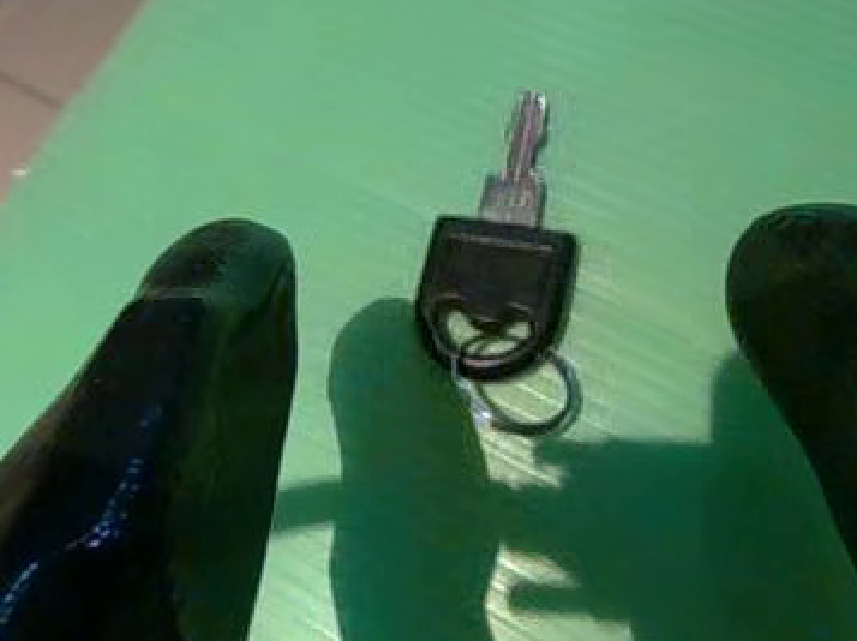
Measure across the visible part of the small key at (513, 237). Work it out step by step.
Actual size ≈ 1.8 cm
Edge pixels: (438, 223), (575, 250)
Size in the image = sqrt((575 - 438)^2 + (250 - 223)^2) = 140 px
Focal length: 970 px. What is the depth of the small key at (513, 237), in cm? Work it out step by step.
Depth = focal length * actual size / size in the image = 970 * 1.8 / 140 = 12.5 cm
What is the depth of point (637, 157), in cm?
13.1
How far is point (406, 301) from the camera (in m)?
0.128
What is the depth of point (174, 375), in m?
0.070
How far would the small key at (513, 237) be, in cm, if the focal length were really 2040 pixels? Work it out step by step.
Depth = focal length * actual size / size in the image = 2040 * 1.8 / 140 = 26.2 cm
